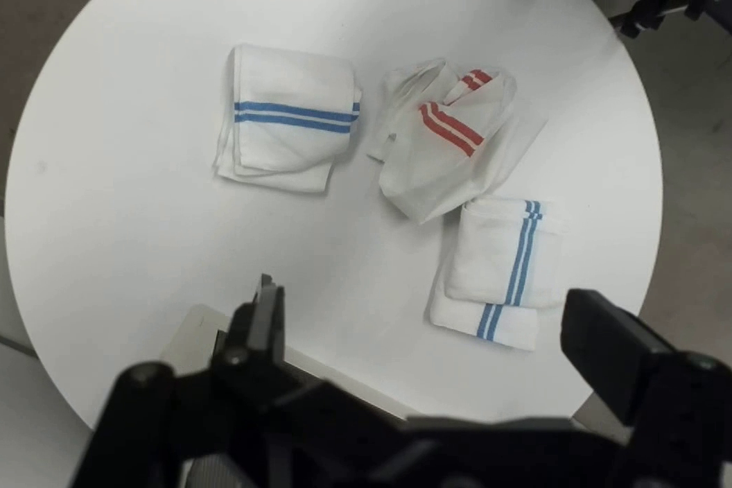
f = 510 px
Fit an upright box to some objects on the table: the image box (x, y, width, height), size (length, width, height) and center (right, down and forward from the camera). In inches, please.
- white red-striped towel: [369, 60, 177, 163], [8.7, 6.7, 5.3], [4.7, -5.4, 24.5] in
- white blue-striped towel: [215, 45, 146, 147], [6.5, 5.9, 2.6], [-3.8, -5.9, 24.4] in

